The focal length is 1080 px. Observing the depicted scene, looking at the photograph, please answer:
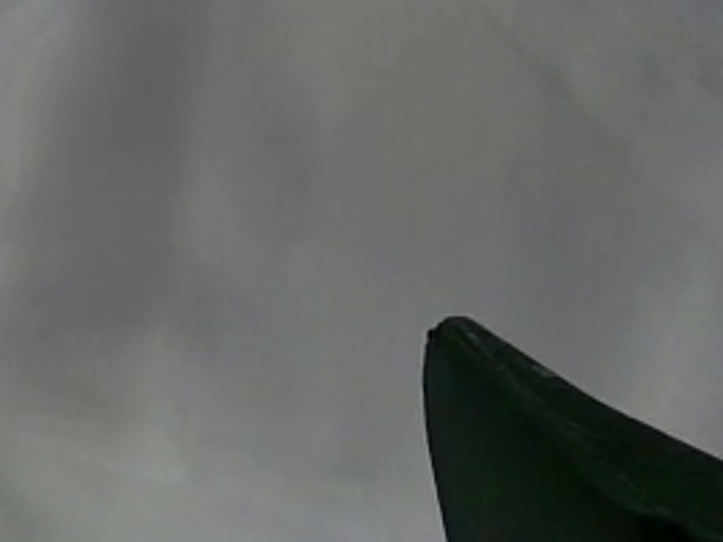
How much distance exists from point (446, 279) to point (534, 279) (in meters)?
0.02

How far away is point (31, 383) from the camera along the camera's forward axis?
0.21 metres

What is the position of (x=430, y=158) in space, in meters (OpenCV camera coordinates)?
(0.012, -0.021, 0.199)

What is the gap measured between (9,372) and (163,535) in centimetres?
4.6

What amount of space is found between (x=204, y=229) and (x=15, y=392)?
5.1cm

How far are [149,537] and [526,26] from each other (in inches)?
4.88

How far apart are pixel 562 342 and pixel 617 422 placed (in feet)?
0.35

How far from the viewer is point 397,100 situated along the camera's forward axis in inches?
7.70

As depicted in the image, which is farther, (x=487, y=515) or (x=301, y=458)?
(x=301, y=458)

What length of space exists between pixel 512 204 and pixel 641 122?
2.7 cm

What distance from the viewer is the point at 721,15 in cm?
19.7

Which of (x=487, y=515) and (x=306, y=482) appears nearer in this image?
(x=487, y=515)

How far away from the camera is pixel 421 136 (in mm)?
198

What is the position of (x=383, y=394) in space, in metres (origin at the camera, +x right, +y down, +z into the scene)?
(0.004, 0.024, 0.213)

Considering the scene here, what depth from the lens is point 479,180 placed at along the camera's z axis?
7.92 inches

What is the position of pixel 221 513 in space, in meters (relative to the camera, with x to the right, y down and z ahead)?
(-0.029, 0.049, 0.219)

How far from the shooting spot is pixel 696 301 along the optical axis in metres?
0.21

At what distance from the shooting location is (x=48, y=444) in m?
0.21

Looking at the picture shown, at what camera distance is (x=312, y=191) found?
199 millimetres

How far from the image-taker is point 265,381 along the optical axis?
21.0 centimetres
